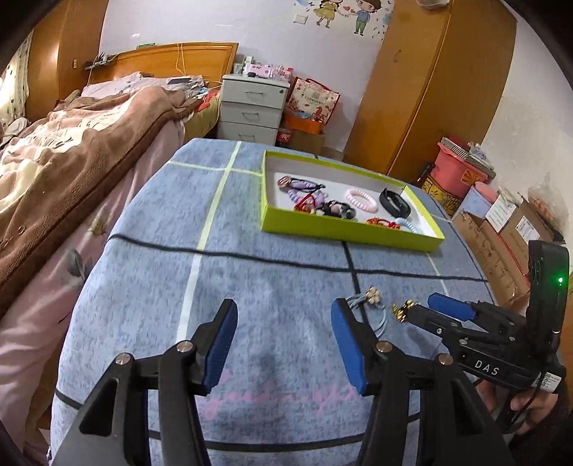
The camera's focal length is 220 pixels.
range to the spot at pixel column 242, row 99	1.053 metres
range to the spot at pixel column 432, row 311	0.152 metres
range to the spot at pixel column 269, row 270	0.199 metres
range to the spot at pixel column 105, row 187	0.363 metres
